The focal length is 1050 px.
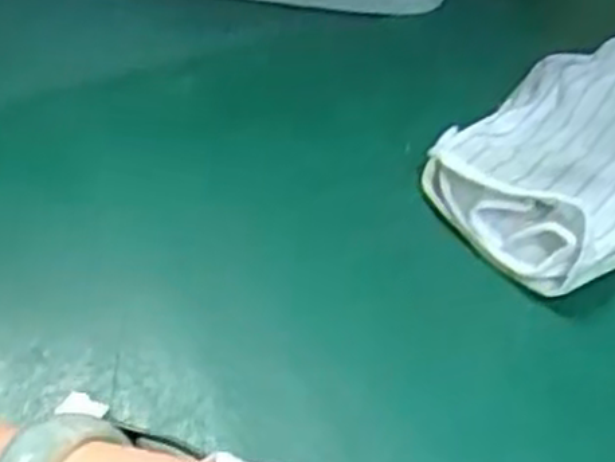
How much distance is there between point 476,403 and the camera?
0.365 m

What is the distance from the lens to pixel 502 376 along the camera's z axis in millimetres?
365

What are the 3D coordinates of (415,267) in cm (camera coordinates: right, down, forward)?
(4.1, 1.4, 40.3)

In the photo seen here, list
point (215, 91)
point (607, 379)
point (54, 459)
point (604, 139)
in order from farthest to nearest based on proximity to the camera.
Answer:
point (215, 91), point (604, 139), point (607, 379), point (54, 459)

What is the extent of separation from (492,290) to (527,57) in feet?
0.423

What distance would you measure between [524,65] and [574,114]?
55 millimetres

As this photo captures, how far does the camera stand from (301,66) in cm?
46.5

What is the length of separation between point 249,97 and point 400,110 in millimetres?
65

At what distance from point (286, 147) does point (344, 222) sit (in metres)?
0.044

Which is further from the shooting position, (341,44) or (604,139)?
(341,44)

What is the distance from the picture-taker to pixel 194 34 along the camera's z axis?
1.610ft

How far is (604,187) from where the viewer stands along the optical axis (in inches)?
15.41

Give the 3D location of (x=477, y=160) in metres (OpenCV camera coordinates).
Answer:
(0.063, -0.026, 0.391)

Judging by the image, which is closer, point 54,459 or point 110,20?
point 54,459

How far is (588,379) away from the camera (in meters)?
0.354

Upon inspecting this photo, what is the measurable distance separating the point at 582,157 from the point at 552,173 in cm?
1.3

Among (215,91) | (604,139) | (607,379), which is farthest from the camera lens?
(215,91)

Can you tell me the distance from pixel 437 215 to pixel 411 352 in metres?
0.056

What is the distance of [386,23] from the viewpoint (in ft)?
1.620

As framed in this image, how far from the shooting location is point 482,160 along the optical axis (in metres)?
0.392

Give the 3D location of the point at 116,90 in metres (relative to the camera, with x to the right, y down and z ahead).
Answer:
(-0.082, -0.060, 0.449)

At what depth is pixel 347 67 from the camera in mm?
461

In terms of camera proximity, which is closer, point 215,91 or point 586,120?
point 586,120
